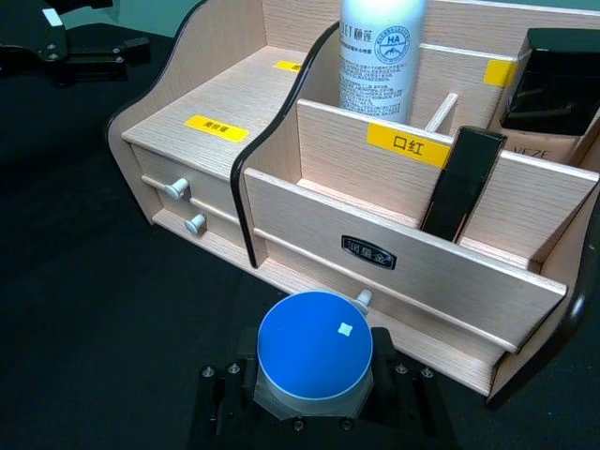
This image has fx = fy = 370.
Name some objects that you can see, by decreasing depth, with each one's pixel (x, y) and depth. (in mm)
- wooden desktop organizer: [243, 148], 233 mm
- white bottle: [381, 39], 183 mm

